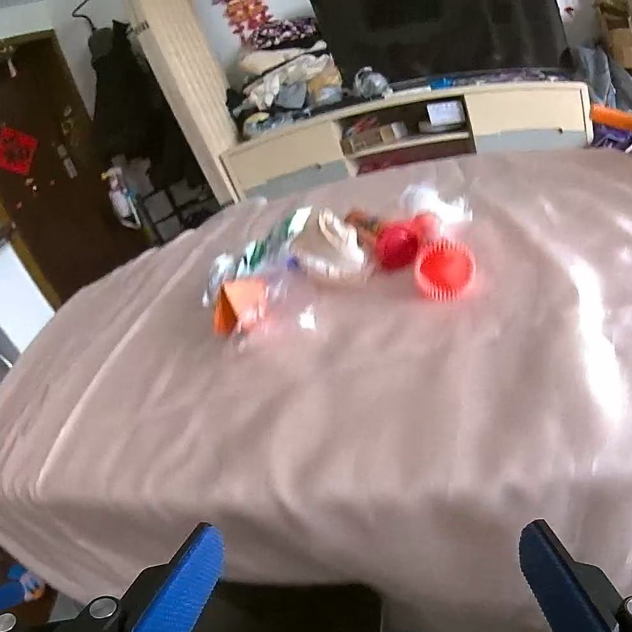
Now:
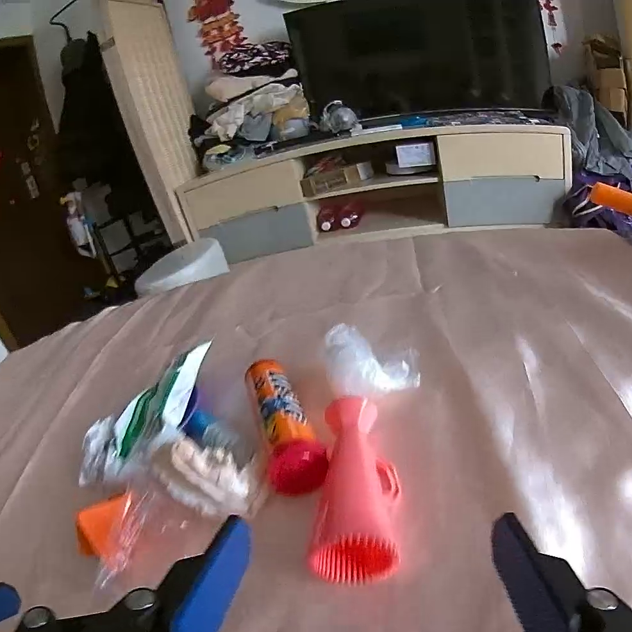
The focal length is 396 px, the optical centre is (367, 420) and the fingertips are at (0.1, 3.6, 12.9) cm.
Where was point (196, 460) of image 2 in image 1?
[334, 225]
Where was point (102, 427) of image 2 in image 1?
[228, 258]
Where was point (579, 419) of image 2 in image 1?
[585, 228]
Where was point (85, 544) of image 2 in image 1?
[227, 317]
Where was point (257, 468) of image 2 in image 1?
[368, 249]
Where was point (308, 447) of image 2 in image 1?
[404, 231]
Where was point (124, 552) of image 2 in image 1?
[261, 316]
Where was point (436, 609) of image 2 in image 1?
[504, 303]
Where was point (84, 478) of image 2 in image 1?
[209, 296]
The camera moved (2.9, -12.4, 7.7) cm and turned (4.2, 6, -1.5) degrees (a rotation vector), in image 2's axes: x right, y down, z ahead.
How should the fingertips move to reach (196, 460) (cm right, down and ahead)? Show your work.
Match in image 1: (334, 225)
Lens distortion: too large to triangulate
Depth: about 15.4 cm
Right of the camera: about -7.1 cm
Down from the camera: about 1.7 cm
From the fingertips = (right, down, depth) - fingertips = (-7.1, 1.7, 15.4) - (0.1, 3.6, 12.9) = (-7.2, -1.9, 2.5) cm
Between the fingers? no
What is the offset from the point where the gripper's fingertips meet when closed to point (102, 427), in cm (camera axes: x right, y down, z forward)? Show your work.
Match in image 1: (228, 258)
Lens distortion: too large to triangulate
Depth: about 22.1 cm
Right of the camera: about -17.7 cm
Down from the camera: about 0.5 cm
From the fingertips = (right, down, depth) - fingertips = (-17.7, 0.5, 22.1) - (0.1, 3.6, 12.9) = (-17.8, -3.1, 9.2) cm
Between the fingers? no
